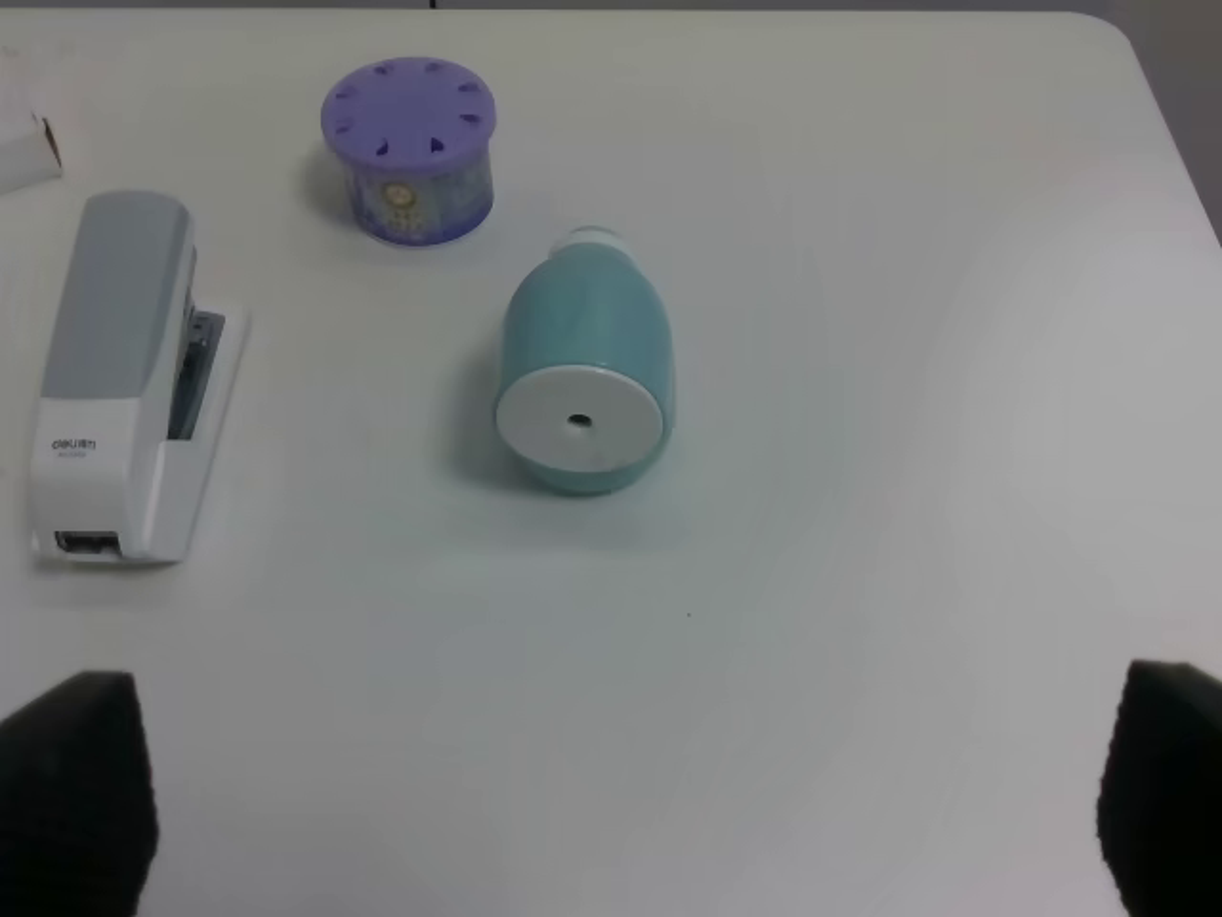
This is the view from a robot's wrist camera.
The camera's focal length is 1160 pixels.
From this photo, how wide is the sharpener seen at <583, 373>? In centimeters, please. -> It's about 6.3 centimeters across.
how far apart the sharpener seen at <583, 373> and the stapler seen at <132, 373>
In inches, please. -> Close to 5.9 inches.
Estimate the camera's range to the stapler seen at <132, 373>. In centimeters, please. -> Roughly 39.1 centimeters from the viewpoint.
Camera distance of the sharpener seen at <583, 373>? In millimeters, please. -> It's about 389 millimeters away.
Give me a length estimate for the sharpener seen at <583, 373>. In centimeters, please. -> Maybe 10.1 centimeters.
